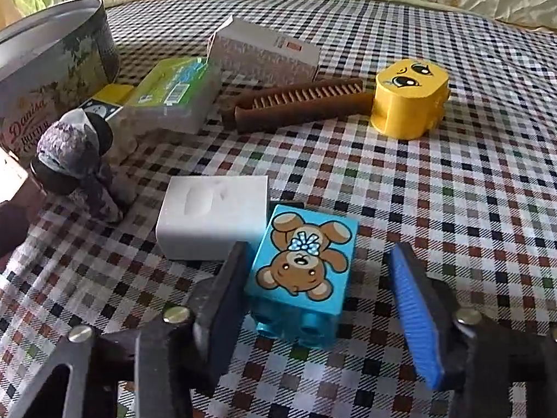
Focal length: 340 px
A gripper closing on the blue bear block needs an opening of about 0.031m.
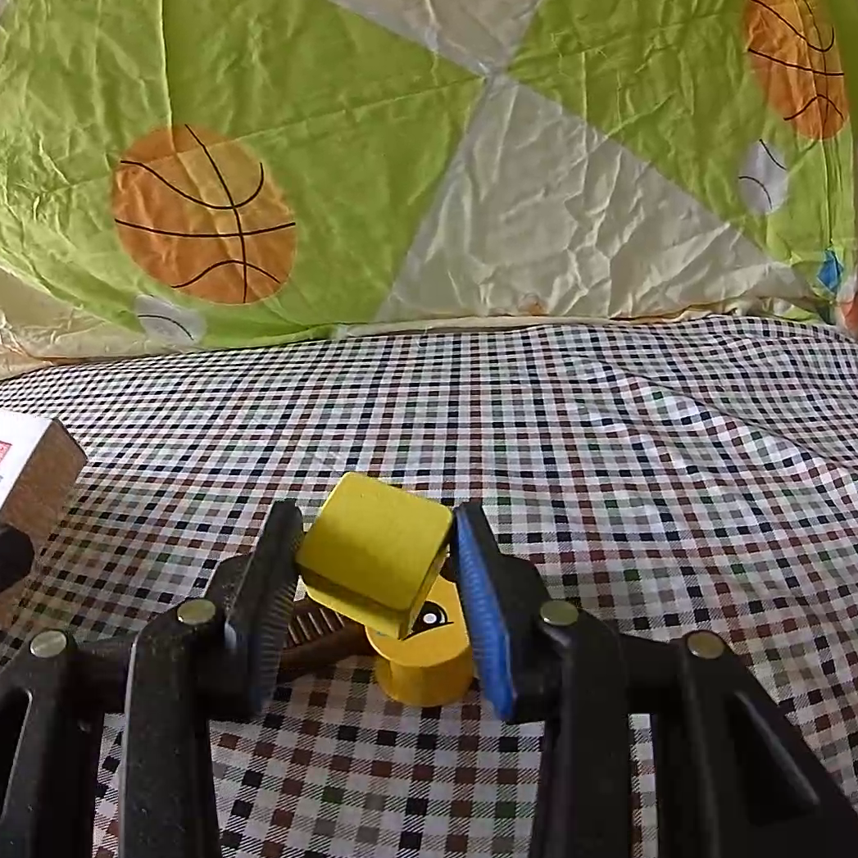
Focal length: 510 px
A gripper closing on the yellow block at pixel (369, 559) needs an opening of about 0.030m.
